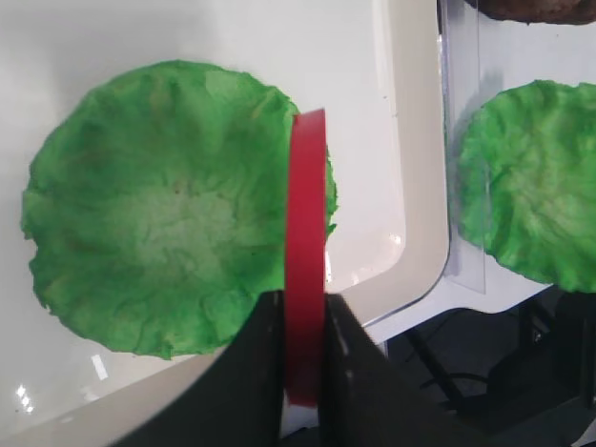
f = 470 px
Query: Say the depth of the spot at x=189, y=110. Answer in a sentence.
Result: From the lens, the spot at x=189, y=110 is about 17.1 cm away.
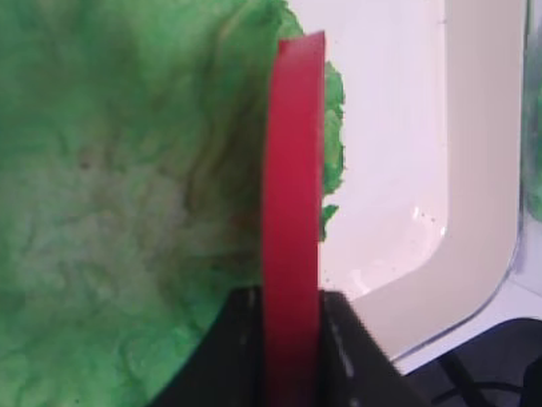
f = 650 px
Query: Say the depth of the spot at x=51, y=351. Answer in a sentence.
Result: From the lens, the spot at x=51, y=351 is about 15.4 cm away.
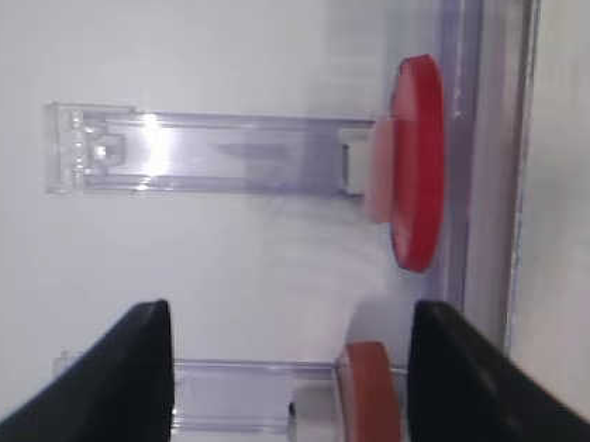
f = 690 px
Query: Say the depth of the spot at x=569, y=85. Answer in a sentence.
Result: From the lens, the spot at x=569, y=85 is about 29.6 cm away.
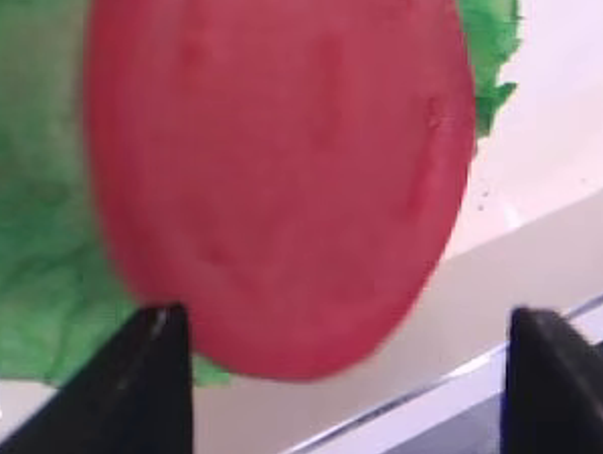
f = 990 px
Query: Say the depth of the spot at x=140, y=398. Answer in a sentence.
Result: From the lens, the spot at x=140, y=398 is about 9.8 cm away.
